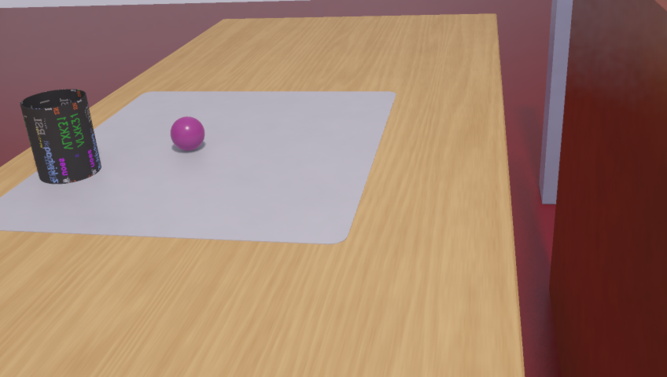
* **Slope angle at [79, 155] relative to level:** 90°
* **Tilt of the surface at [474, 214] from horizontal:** 0°
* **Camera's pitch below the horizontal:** 25°
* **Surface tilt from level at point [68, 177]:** 90°
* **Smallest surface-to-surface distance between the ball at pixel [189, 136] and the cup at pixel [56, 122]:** 8.2cm
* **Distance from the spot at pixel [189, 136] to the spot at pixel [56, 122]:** 14.3cm
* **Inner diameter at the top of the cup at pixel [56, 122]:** 6.5cm
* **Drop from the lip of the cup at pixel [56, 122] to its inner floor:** 8.3cm
